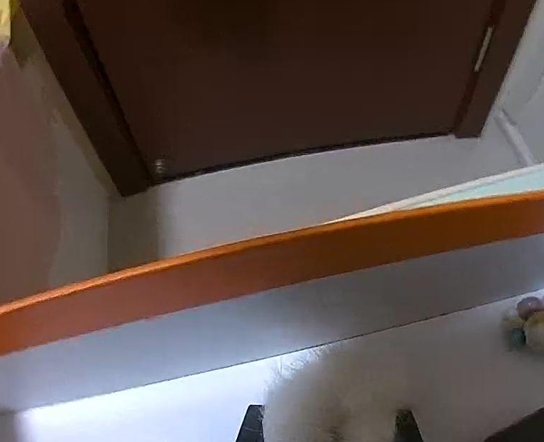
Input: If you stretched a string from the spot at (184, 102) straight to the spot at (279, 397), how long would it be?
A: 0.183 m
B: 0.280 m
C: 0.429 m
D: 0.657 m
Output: D: 0.657 m
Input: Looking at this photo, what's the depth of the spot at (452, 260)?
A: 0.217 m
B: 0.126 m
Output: B: 0.126 m
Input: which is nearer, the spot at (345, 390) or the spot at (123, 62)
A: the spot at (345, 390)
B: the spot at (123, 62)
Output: A: the spot at (345, 390)
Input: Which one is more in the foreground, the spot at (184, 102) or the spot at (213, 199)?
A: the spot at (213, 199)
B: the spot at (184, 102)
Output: B: the spot at (184, 102)
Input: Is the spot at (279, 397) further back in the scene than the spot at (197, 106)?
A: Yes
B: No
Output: B: No
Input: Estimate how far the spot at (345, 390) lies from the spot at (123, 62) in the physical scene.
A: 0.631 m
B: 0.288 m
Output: A: 0.631 m
